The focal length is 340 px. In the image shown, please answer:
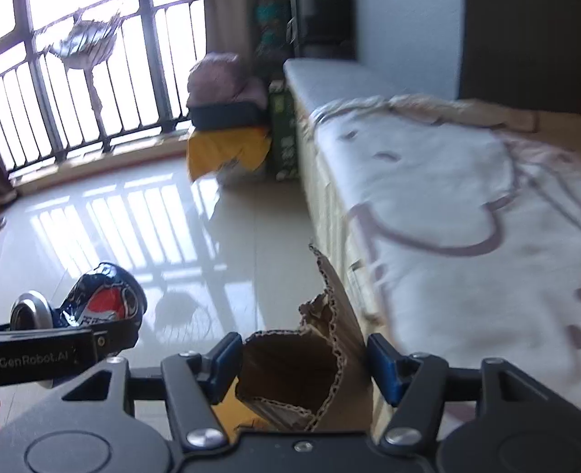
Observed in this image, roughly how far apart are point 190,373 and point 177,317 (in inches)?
35.44

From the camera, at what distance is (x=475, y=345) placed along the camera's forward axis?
0.526 feet

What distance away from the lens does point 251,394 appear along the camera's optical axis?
0.123 metres

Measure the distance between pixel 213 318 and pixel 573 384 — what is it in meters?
0.873

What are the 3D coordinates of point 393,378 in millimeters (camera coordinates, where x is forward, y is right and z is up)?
(92, 31, -42)

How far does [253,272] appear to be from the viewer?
40.75 inches

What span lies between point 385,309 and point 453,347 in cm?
5.6

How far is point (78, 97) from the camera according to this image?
5.358 feet

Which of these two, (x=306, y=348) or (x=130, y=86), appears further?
(x=130, y=86)

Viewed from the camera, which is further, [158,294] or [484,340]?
[158,294]

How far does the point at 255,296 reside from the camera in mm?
953

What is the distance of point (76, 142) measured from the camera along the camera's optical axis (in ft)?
5.930

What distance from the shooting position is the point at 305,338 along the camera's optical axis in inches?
5.11

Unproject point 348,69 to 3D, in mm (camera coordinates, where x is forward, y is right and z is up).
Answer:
(867, 158, 474)

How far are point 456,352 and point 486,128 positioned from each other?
416mm

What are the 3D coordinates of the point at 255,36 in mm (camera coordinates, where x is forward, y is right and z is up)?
(1433, -179, 970)

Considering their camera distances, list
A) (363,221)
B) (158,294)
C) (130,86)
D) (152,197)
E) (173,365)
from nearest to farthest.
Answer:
(173,365)
(363,221)
(158,294)
(152,197)
(130,86)

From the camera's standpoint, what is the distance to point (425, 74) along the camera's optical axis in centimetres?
55.6

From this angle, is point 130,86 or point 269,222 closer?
point 269,222

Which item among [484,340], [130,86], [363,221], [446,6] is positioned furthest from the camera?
[130,86]

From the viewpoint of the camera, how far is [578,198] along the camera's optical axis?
0.911ft

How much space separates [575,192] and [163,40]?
1924mm

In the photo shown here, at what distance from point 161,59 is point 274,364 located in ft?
6.391
